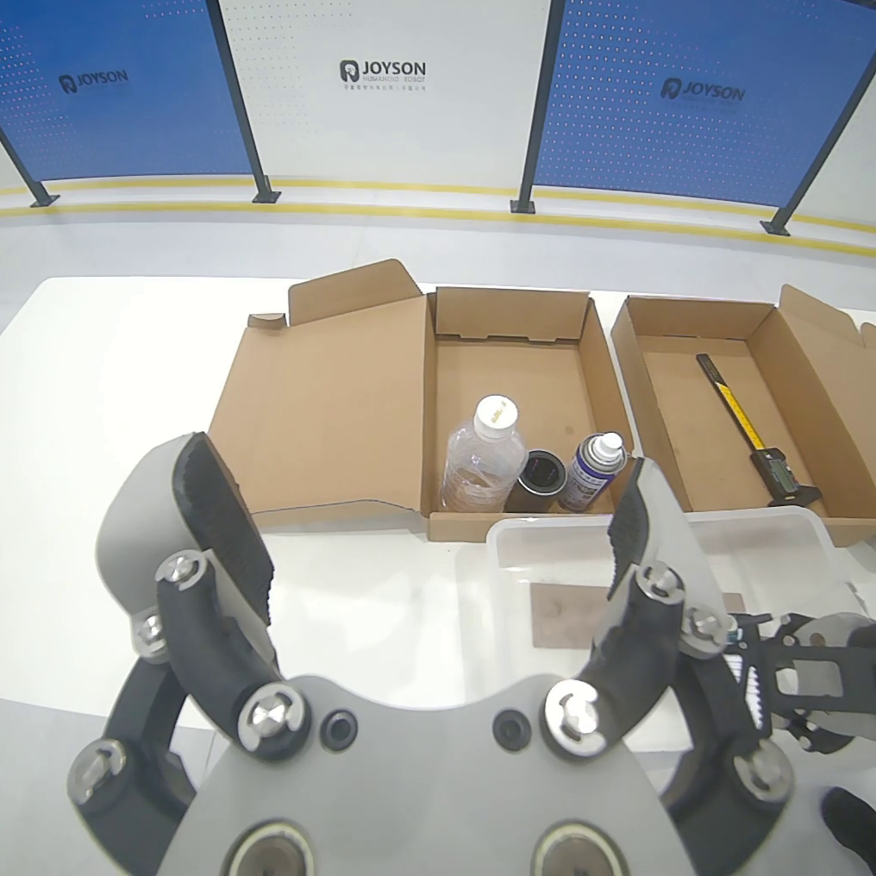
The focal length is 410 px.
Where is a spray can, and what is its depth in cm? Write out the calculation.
Pixel: (600, 457)
Edge pixels: (573, 456), (608, 485)
Span in the image = √((608 - 573)² + (485 - 456)²) = 45 px
Physical span ≈ 4.1 cm
Depth = focal length × physical span / span in the image = 410 × 4.1 / 45 = 37.4 cm
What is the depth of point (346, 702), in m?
0.063
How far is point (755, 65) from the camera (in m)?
1.648
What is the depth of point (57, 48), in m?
1.759
